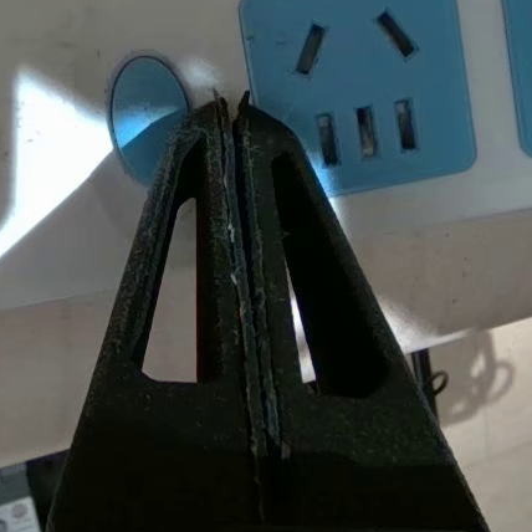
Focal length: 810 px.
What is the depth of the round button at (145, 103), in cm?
12.2
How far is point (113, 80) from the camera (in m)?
0.123
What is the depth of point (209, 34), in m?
0.123
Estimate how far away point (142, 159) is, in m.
0.125
